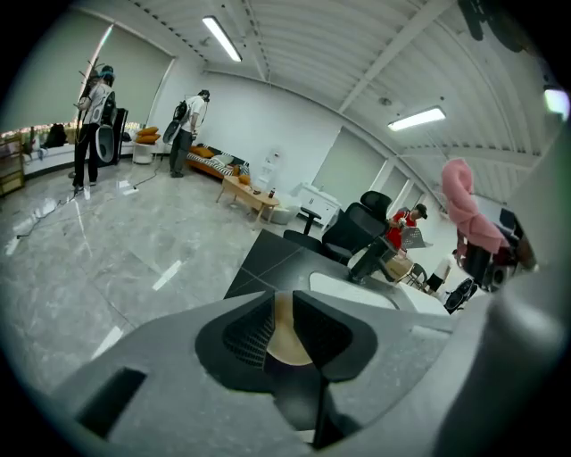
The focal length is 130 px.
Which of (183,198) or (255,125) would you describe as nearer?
(183,198)

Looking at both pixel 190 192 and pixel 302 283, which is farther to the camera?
pixel 190 192

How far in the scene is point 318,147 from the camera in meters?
2.98

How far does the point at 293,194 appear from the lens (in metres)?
3.44

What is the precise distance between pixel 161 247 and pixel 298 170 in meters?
3.10

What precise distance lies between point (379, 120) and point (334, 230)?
2.90 metres

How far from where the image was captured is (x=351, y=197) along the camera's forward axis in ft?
11.37

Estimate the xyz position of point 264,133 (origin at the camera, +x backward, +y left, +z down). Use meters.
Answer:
(-2.891, 0.507, -2.215)

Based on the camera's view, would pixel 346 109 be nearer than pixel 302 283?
No

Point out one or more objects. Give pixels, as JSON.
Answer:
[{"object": "round tan bowl", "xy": [283, 332]}]

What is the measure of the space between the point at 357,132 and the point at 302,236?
3.24 metres

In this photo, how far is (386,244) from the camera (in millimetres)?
384

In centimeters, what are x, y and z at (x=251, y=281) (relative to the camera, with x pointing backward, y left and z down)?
(-27.5, 7.4, 12.4)

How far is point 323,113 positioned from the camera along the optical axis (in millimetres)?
2639

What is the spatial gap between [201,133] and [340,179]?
12.921ft

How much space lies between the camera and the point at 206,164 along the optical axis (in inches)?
102.62

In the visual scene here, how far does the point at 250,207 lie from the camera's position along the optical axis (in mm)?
2489

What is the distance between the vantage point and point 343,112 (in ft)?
7.99
